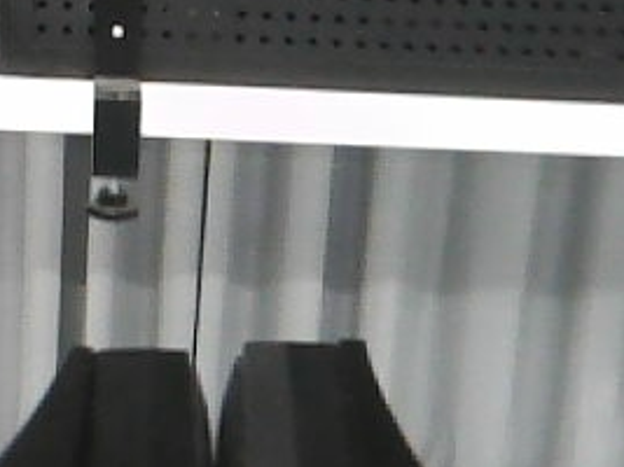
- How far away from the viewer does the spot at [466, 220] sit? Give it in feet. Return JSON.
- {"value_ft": 5.2}
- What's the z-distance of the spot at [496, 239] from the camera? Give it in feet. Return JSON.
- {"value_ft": 5.2}
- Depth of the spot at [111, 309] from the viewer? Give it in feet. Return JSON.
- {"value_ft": 5.0}
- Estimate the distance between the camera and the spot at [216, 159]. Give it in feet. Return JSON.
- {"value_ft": 4.7}
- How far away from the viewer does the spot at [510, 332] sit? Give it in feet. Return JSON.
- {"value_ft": 5.3}
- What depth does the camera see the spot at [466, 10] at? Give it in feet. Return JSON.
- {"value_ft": 2.4}
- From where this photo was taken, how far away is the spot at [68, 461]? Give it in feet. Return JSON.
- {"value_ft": 0.3}
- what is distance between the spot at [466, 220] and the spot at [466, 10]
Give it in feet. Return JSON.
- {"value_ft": 2.8}
